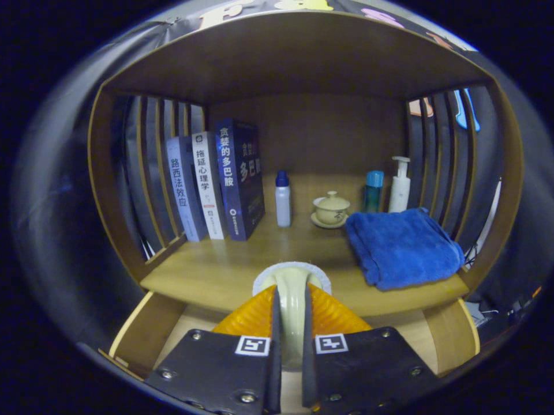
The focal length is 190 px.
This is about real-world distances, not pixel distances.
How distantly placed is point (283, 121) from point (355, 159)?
0.215m

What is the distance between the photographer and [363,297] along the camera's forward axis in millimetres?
202

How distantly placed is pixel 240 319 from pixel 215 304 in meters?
0.161

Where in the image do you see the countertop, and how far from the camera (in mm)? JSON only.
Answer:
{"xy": [219, 271], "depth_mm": 282}

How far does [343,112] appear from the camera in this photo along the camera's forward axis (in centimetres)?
39.9

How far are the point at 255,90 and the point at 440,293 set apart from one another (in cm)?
57.9

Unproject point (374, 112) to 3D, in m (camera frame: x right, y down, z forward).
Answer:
(0.244, -0.287, 0.381)

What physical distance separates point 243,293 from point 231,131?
0.299 m

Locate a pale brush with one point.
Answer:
(291,288)

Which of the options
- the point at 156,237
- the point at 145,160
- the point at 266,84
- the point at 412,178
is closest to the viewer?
the point at 145,160

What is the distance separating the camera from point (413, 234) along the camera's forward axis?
0.831ft

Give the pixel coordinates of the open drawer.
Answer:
[149,323]

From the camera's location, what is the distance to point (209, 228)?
38.3cm

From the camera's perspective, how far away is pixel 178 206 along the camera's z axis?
1.177 ft

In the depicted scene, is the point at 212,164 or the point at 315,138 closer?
the point at 212,164

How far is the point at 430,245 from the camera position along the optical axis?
212 mm

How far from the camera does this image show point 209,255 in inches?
12.93

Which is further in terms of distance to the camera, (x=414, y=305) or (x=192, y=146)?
(x=192, y=146)

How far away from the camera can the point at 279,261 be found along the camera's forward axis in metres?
0.301

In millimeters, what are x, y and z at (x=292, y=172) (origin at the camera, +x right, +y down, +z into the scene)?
(40, -103, 478)
